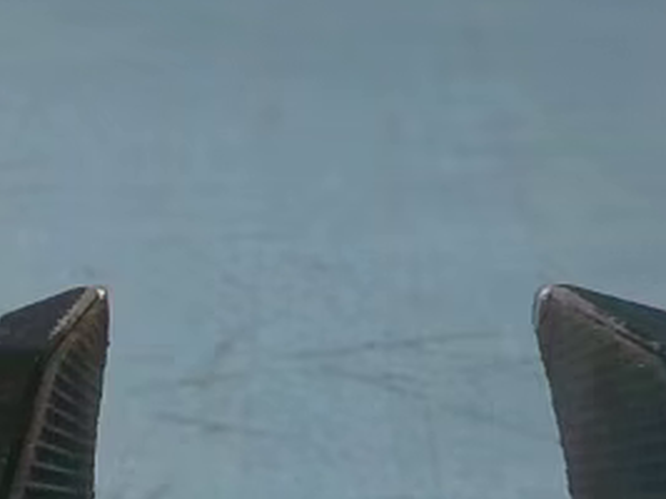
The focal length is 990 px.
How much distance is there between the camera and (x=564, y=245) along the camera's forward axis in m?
0.285

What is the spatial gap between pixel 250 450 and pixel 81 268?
3.21 inches

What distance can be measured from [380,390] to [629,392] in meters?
0.155

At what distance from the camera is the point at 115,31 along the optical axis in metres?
0.381

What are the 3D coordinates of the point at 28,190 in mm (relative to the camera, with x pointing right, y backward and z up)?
(-96, -303, 19)

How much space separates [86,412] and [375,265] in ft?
0.625

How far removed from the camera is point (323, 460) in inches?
8.93

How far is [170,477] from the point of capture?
0.222 metres

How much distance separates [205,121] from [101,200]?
5.2 centimetres

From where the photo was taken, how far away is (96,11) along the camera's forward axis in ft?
1.285

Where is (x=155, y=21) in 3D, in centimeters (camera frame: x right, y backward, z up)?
(-7.1, -38.5, 9.1)

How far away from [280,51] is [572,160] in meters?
0.116

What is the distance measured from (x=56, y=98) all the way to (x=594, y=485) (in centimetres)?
28.6

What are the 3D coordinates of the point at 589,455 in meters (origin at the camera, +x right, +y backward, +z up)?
(0.024, -0.098, -0.019)

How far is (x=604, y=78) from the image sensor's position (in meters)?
0.353

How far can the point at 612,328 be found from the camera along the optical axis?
9.3 cm

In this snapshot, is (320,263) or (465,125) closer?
(320,263)

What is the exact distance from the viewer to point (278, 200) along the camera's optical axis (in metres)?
0.298

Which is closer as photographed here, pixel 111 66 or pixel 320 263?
pixel 320 263

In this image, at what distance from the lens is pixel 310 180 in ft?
1.003
